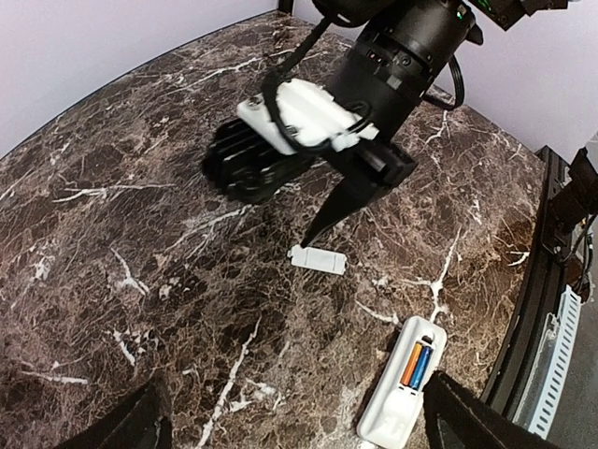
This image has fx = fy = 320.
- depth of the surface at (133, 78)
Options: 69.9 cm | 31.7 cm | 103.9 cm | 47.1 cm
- 47.1 cm
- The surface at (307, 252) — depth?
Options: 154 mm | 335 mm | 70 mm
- 335 mm
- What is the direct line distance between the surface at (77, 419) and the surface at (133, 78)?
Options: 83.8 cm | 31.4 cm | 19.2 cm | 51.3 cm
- 51.3 cm
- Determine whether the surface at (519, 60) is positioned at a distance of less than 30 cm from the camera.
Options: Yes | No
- No
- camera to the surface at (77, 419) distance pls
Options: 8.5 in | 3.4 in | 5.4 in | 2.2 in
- 8.5 in
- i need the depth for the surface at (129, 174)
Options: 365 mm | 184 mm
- 365 mm
